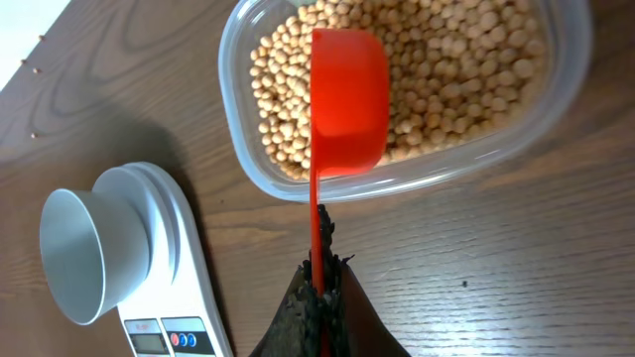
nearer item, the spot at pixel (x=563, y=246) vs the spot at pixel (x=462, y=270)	the spot at pixel (x=563, y=246)
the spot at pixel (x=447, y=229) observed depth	0.197 m
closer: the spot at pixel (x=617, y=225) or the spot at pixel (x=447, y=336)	the spot at pixel (x=617, y=225)
